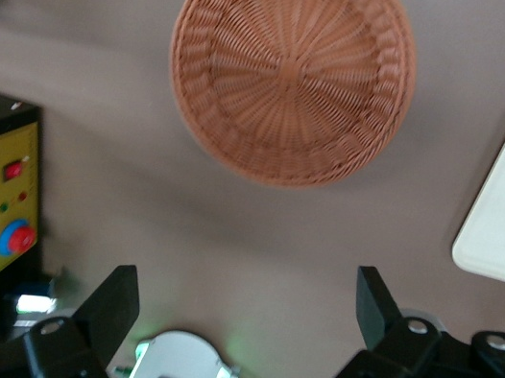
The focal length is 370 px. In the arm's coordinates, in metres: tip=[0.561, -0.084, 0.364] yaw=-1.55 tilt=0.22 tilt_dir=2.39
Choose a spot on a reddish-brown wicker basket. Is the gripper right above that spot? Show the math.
Reddish-brown wicker basket: pixel (293, 65)
Spot straight below the gripper: (309, 106)
Error right in the picture ≈ -0.021 m
Error up in the picture ≈ 0.054 m
Picture right, in the arm's axes = (cos(yaw), sin(yaw)) = (cos(-1.55), sin(-1.55)) = (0.021, -1.000)
Picture up, in the arm's axes = (-sin(yaw), cos(yaw)) = (1.000, 0.021)
Move = error right · picture right + error up · picture up = -0.021 · (0.021, -1.000) + 0.054 · (1.000, 0.021) = (0.054, 0.022) m
Target = tip + move = (0.561, -0.084) + (0.054, 0.022) = (0.615, -0.062) m
Length of the move = √(0.054² + 0.022²) = 0.058 m
Lined up (within 0.02 m)? 0.058 ≥ 0.02, so no
